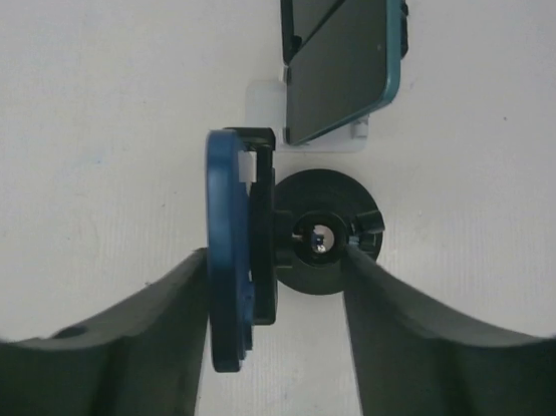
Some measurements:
range delta the point at (x=411, y=221) minus the point at (x=111, y=399)	29 cm.
distance from camera to the point at (x=192, y=105)	37 cm.
distance the point at (x=484, y=119) to the point at (x=111, y=399)	37 cm.
camera-to-point at (x=234, y=99) distance	37 cm.
the point at (x=484, y=119) observed depth	35 cm.
dist the point at (x=81, y=297) to the point at (x=235, y=103)	24 cm.
the point at (x=235, y=103) z-depth	37 cm.
